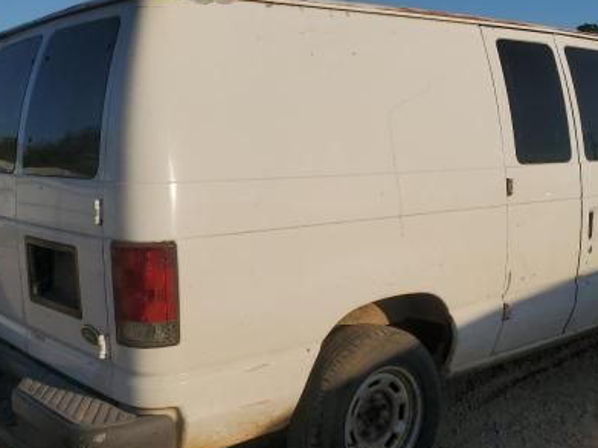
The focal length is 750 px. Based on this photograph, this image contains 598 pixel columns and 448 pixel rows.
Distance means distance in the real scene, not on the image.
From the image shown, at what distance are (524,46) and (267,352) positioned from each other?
226 centimetres

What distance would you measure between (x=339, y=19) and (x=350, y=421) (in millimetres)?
1798

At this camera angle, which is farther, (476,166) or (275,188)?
(476,166)

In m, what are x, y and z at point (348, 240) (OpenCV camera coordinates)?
(0.21, 0.07, 3.16)

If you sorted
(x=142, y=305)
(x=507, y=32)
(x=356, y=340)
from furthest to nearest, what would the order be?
1. (x=507, y=32)
2. (x=356, y=340)
3. (x=142, y=305)

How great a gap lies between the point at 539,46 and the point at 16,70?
276 cm

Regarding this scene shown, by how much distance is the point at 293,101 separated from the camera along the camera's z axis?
3.05m

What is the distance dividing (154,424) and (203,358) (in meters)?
0.29

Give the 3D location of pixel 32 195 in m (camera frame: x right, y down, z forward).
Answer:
(-1.14, -0.12, 3.30)

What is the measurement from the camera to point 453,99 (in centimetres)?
358

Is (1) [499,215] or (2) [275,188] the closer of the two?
(2) [275,188]

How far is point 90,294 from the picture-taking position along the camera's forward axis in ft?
9.73

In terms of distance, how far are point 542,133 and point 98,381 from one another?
2.58 metres

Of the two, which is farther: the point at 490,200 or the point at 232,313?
the point at 490,200

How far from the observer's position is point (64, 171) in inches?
122

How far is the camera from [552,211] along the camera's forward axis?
13.1 feet

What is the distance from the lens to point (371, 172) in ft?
10.6

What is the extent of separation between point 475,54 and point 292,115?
1.23 m

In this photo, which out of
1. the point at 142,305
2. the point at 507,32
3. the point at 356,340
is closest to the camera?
the point at 142,305

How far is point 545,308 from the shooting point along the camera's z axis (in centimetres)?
411

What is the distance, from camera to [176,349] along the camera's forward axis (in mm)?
2788

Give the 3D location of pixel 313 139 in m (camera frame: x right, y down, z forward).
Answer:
(0.06, -0.35, 3.08)

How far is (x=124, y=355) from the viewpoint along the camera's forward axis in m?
2.84
